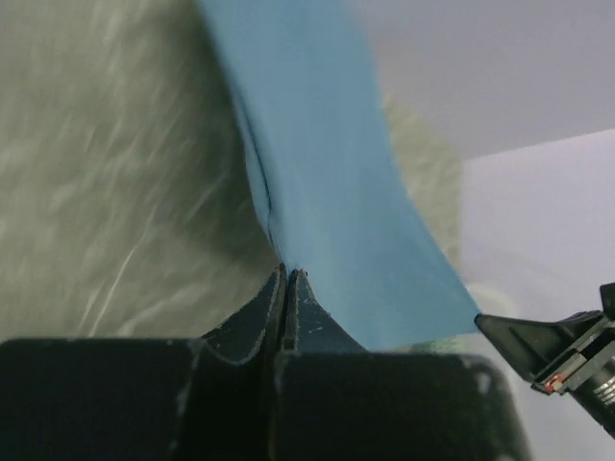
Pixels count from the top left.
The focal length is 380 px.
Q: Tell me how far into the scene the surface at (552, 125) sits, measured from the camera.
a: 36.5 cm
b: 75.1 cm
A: b
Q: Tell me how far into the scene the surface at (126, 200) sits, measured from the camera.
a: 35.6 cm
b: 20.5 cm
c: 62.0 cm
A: a
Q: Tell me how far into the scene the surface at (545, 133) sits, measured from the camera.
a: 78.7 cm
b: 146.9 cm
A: a
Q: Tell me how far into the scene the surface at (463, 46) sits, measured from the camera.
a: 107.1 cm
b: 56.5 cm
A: b
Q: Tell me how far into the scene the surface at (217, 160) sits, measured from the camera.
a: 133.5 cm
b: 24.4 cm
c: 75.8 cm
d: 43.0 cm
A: d
